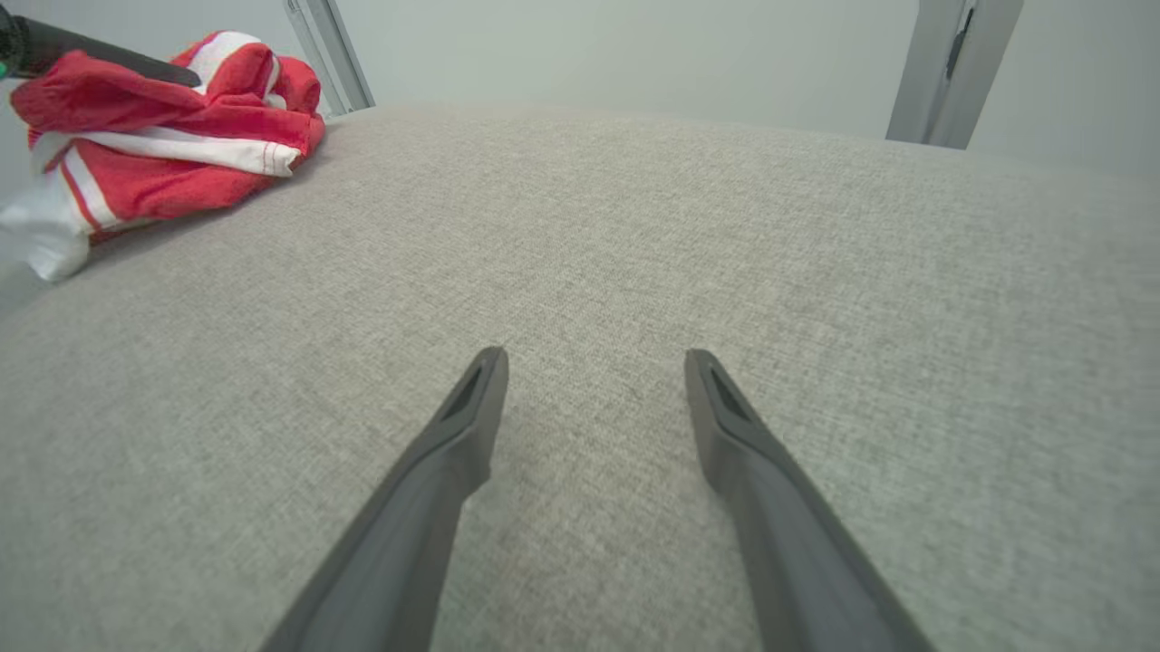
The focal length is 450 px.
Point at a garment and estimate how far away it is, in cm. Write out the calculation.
Pixel: (155, 137)
Opposite edges: (113, 62), (180, 216)
Apparent span = √((180 − 113)² + (216 − 62)²) = 168 px
Actual span ≈ 8.2 cm
Depth = focal length × actual span ÷ apparent span = 450 × 8.2 ÷ 168 = 22.0 cm
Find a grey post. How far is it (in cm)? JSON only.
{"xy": [951, 68], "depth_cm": 40.1}
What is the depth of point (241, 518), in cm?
10.5
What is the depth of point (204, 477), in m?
0.116
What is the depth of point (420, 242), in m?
0.184
